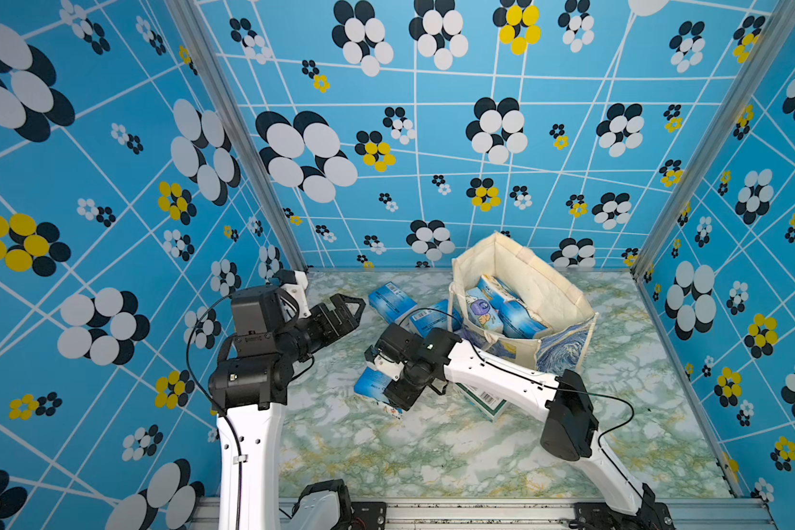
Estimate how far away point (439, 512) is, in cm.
77.7
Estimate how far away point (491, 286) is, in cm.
97.7
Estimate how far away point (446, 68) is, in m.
0.80
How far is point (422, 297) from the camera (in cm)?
115.7
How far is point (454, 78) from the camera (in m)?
0.82
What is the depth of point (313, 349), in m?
0.57
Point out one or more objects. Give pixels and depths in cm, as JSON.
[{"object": "aluminium front rail", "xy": [417, 523], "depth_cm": 76.4}]
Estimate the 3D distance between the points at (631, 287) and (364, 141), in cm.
94.7
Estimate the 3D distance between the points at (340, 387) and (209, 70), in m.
0.79
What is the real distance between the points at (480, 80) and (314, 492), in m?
0.94
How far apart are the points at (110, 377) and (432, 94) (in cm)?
84.7
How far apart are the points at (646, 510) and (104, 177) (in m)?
1.08
